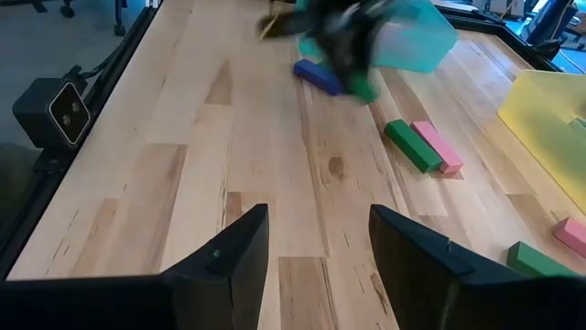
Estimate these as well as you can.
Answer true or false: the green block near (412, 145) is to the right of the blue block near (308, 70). True
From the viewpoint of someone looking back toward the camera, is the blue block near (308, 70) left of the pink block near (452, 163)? No
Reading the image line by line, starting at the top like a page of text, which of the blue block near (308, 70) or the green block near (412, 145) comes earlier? The blue block
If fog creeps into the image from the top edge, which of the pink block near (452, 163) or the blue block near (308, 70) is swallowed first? The blue block
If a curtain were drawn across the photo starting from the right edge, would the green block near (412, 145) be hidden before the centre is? Yes
